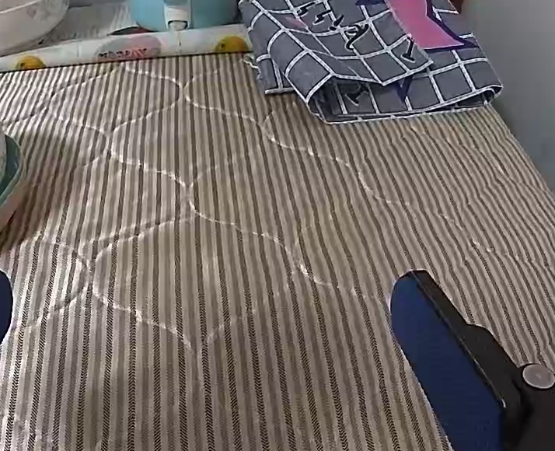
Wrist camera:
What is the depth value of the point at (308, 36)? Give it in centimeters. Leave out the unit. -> 47.5
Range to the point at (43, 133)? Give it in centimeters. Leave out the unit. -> 43.1
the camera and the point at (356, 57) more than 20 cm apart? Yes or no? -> yes
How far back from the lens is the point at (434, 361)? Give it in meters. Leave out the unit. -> 0.099
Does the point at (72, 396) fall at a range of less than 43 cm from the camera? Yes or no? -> yes
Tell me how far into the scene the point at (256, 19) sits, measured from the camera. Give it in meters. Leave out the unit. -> 0.481
